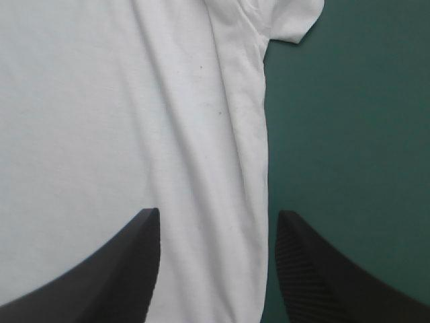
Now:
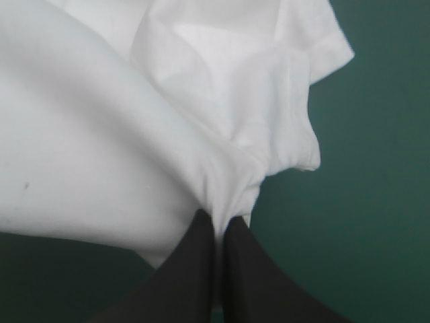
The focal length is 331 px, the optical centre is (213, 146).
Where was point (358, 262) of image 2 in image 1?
[369, 120]
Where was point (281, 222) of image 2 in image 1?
[314, 93]
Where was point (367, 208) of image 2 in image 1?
[374, 84]
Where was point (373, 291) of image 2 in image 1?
[381, 139]
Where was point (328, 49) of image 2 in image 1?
out of view
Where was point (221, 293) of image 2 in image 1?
on the gripper
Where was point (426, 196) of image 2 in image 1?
[416, 76]
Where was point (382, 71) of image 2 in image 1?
out of view
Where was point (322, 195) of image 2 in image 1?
[342, 75]
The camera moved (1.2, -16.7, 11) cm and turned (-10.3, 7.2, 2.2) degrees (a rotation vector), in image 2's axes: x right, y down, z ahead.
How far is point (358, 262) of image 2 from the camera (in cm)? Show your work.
Match in image 1: (369, 120)
Lens distortion: small
With the camera's turn undone = (369, 120) rotated by (10.3, -7.2, -2.2) degrees = (322, 56)
Shift in y = 56 - 262 = -206 px
Pixels from centre = 56 - 146 = -90 px
Depth = (focal length * move down - pixels from centre * move ahead) / shift = (331 * (-16.7) - (-90) * 11) / (-206) = (-5527.7 - (-990)) / (-206) = -4537.7 / (-206) = 22.0 cm
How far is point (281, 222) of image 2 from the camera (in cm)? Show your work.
Match in image 1: (314, 93)
Lens distortion: small
With the camera's turn undone = (314, 93) rotated by (10.3, -7.2, -2.2) degrees = (270, 29)
Shift in y = 29 - 222 = -193 px
Pixels from centre = 29 - 146 = -117 px
Depth = (focal length * move down - pixels from centre * move ahead) / shift = (331 * (-16.7) - (-117) * 11) / (-193) = (-5527.7 - (-1287)) / (-193) = -4240.7 / (-193) = 22.0 cm
